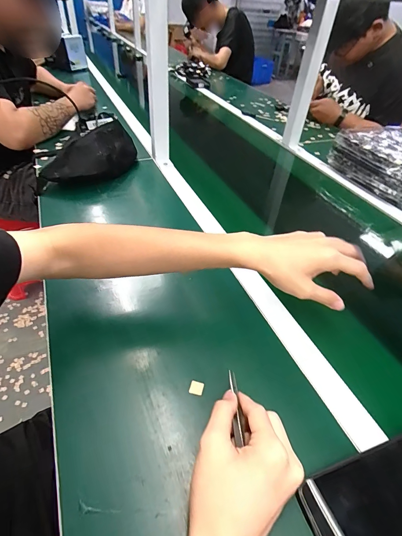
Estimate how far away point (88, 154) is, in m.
0.686
